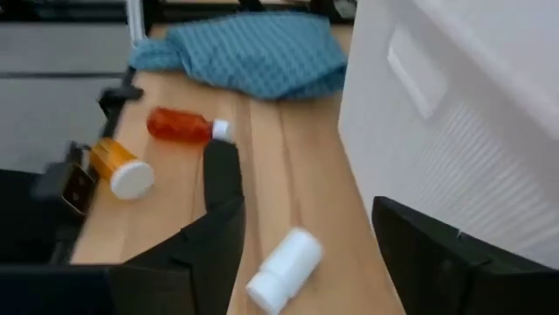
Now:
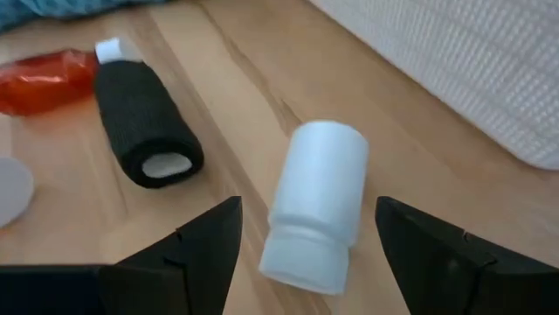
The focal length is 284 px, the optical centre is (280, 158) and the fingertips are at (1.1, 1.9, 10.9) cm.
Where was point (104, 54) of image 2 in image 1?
[217, 131]
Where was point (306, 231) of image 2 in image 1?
[274, 281]
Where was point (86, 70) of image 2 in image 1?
[204, 132]
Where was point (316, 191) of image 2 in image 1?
[287, 265]
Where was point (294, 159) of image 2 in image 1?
[284, 245]
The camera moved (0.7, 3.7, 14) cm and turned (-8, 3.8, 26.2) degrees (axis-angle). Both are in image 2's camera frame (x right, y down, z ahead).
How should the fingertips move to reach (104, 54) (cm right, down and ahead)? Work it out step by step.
Match in image 1: (217, 131)
Lens distortion: small
With the camera's turn undone = (217, 131) rotated by (8, -3.8, -26.2) degrees = (182, 127)
Shift in x = 182 - 104 = 78 px
Pixels from centre = 182 - 280 = -98 px
Depth = (focal length · move right - pixels from centre · move ahead) / shift = (284 · 0.7 - (-98) · 14) / 78 = (198.8 - (-1372)) / 78 = 1570.8 / 78 = 20.1 cm
Right of the camera ≈ -12.7 cm
Down from the camera ≈ -7.4 cm
Offset = (right, down, depth) - fingertips = (-12.7, -7.4, 20.1) - (1.1, 1.9, 10.9) = (-13.8, -9.3, 9.2) cm
If I closed now, would that point be between the fingertips? no
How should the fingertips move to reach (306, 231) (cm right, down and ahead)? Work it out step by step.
Match in image 1: (274, 281)
Lens distortion: small
With the camera's turn undone = (274, 281) rotated by (8, -3.8, -26.2) degrees = (300, 232)
Shift in x = 300 - 306 = -6 px, too small to triangulate
Depth ≈ 11.0 cm
Right of the camera = (x - centre x) · depth / focal length = (306 - 280) · 11.0 / 284 = 1.0 cm
Down from the camera = (y - centre y) · depth / focal length = (231 - 158) · 11.0 / 284 = 2.8 cm
Offset = (right, down, depth) - fingertips = (1.0, 2.8, 11.0) - (1.1, 1.9, 10.9) = (-0.1, 0.9, 0.1) cm
If I closed now, would that point be between the fingertips? yes
